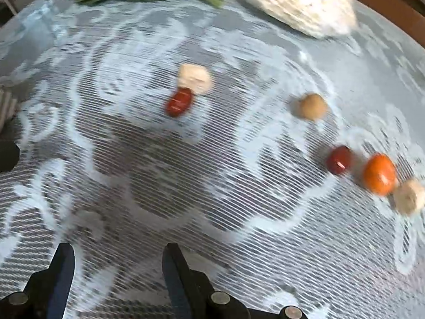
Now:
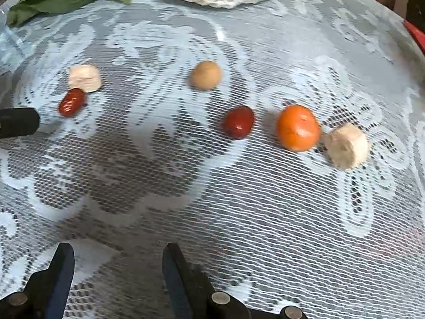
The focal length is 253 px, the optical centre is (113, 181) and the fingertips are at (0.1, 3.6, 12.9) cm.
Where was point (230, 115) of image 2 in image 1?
[333, 151]
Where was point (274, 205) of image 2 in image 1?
[353, 238]
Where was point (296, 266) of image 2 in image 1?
[361, 293]
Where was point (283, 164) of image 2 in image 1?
[361, 203]
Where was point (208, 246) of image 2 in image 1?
[303, 270]
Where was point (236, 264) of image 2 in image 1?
[322, 289]
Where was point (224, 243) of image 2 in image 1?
[315, 269]
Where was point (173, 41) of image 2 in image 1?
[270, 60]
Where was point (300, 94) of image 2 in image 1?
[375, 138]
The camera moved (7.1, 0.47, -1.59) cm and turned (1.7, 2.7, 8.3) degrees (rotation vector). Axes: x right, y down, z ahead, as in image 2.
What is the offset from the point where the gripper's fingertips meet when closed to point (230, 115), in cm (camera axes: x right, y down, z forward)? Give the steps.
Same point in image 1: (333, 151)
Lens distortion: too large to triangulate
Depth by eye ≈ 15.6 cm
Right of the camera ≈ 8.0 cm
Down from the camera ≈ -4.6 cm
Offset = (right, down, depth) - fingertips = (8.0, -4.6, 15.6) - (0.1, 3.6, 12.9) = (7.9, -8.2, 2.7) cm
Between the fingers? no
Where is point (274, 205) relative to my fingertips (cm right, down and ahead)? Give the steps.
Same point in image 1: (353, 238)
Lens distortion: too large to triangulate
Depth by eye ≈ 14.5 cm
Right of the camera ≈ 10.9 cm
Down from the camera ≈ 1.6 cm
Offset = (right, down, depth) - fingertips = (10.9, 1.6, 14.5) - (0.1, 3.6, 12.9) = (10.8, -2.0, 1.6) cm
Between the fingers? no
